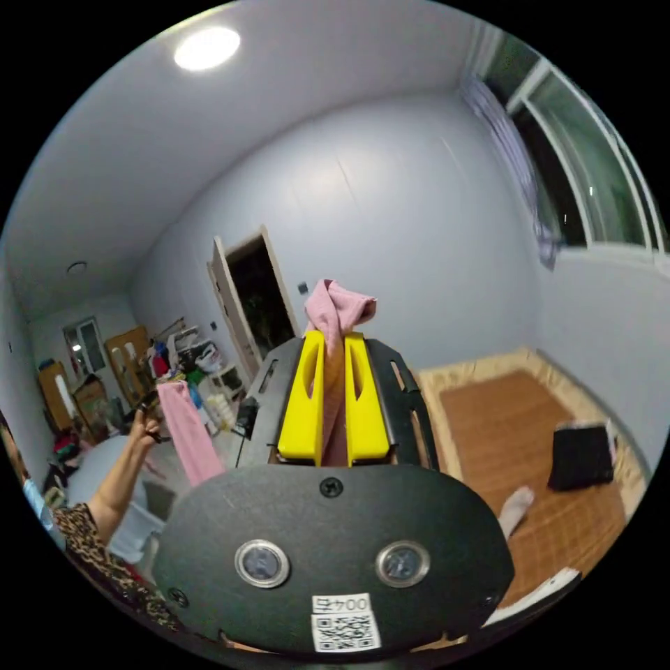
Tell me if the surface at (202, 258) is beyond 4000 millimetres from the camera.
No.
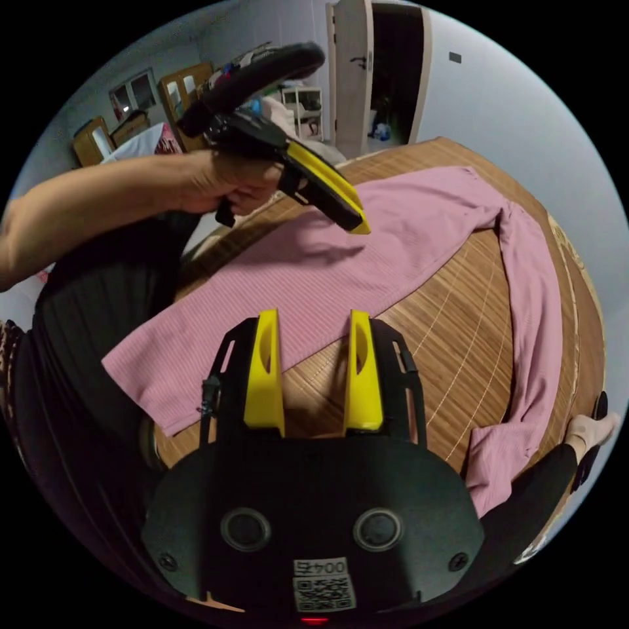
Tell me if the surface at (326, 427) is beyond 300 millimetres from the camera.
No.
